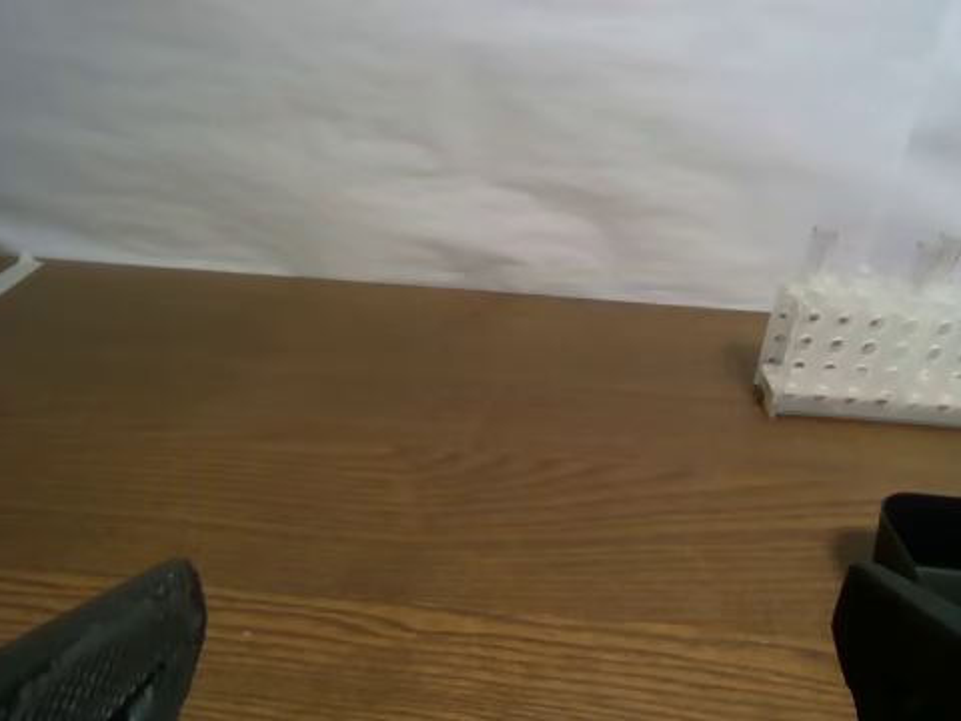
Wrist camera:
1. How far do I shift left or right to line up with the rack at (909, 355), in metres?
0.259 right
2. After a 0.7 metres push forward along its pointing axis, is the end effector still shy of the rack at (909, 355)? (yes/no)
No.
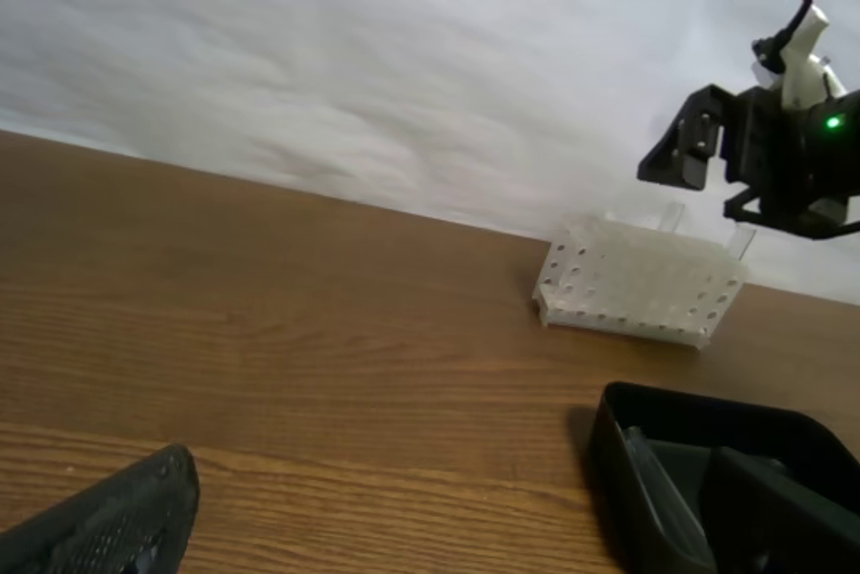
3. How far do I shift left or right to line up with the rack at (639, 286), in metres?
0.170 right
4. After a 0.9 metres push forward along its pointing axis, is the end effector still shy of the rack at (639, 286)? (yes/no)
No.
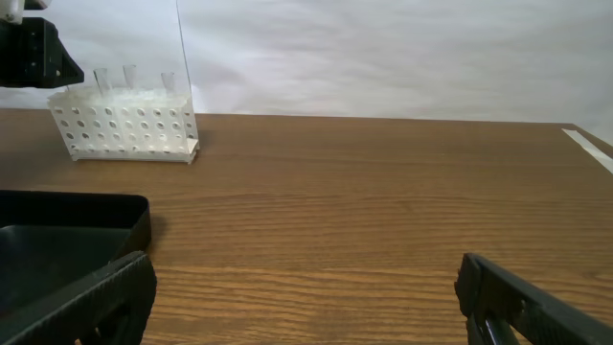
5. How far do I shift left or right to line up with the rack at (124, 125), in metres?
0.272 left
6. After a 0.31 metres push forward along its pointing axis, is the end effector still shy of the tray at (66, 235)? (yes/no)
No.
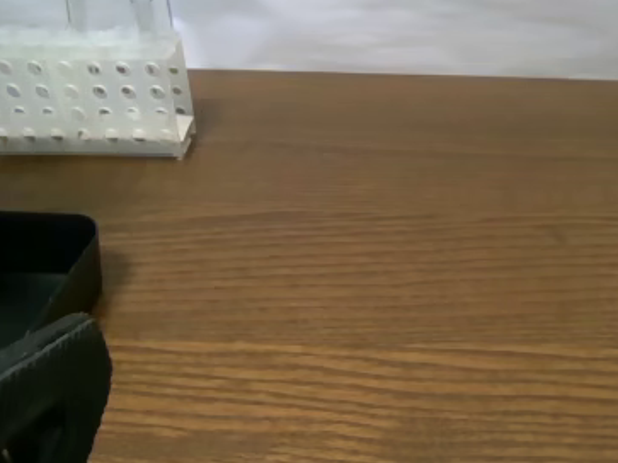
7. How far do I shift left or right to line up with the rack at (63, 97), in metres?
0.268 left
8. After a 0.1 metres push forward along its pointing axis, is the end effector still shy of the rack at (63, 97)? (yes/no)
Yes.
